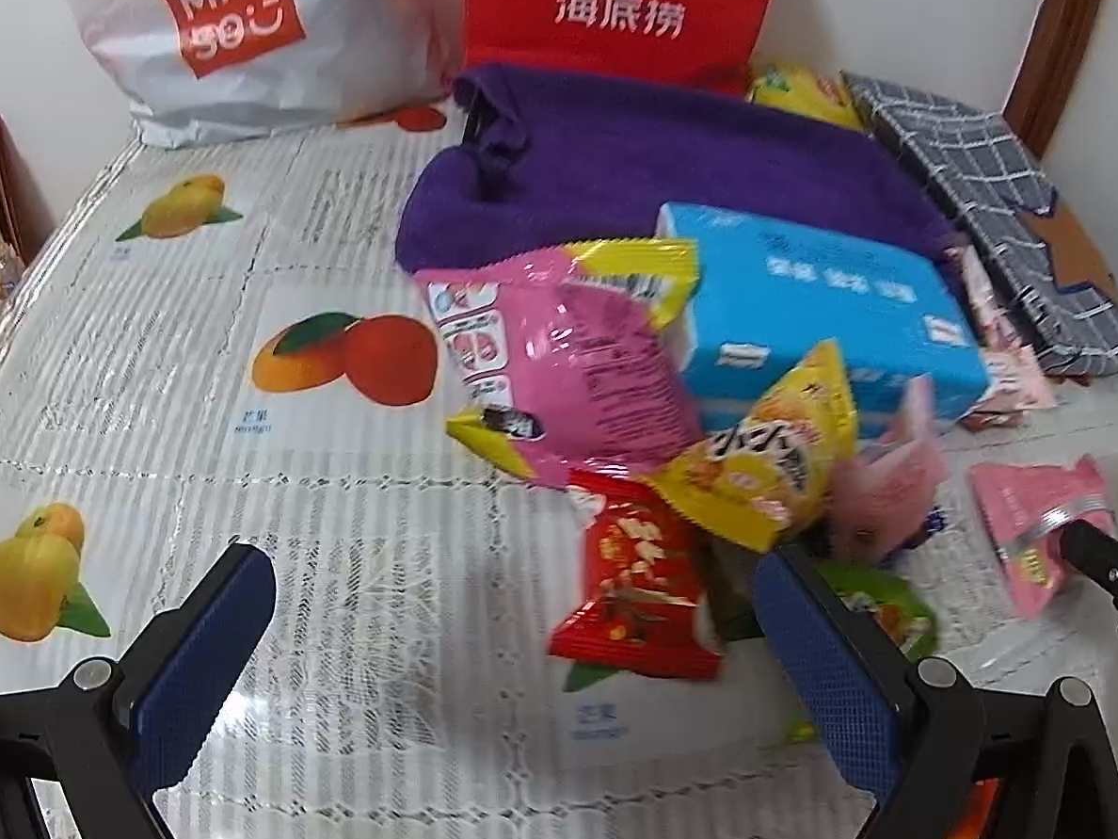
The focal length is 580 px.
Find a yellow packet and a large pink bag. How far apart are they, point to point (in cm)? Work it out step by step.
Yellow packet: pixel (761, 465), depth ≈ 15.9 cm
Large pink bag: pixel (573, 371), depth ≈ 18.2 cm
Offset across the image ≈ 6.1 cm
Depth offset = 18.2 - 15.9 = 2.3 cm
Straight-line distance = √(offset across the image² + depth offset²) = √(6.1² + 2.3²) = 6.5 cm
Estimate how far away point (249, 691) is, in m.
0.153
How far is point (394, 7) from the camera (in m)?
0.337
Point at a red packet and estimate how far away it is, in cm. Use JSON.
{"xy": [644, 602], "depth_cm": 16.7}
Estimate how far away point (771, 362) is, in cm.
19.6
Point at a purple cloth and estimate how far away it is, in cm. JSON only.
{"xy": [667, 164], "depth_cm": 37.2}
